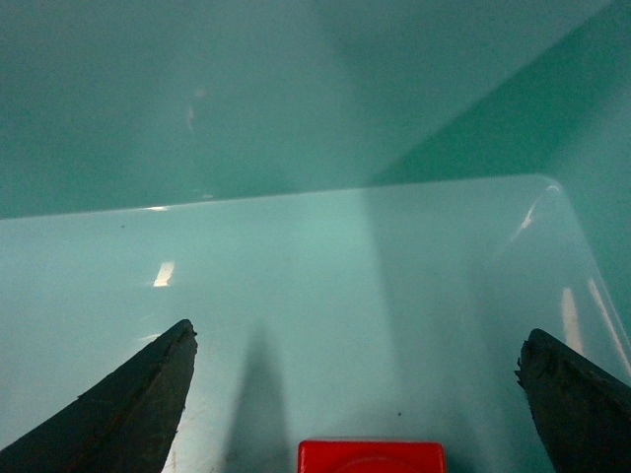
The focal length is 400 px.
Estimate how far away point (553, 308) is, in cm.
12.6
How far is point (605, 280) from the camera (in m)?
0.13
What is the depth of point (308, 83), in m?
0.11
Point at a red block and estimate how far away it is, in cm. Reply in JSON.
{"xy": [318, 455], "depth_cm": 7.9}
